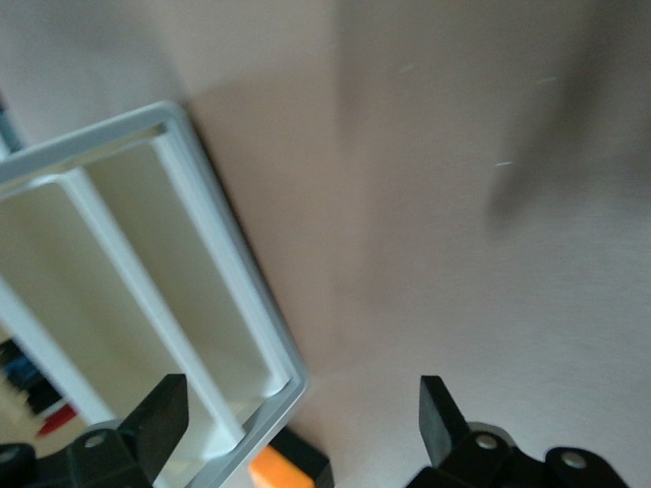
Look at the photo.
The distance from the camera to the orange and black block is 45.9 cm.
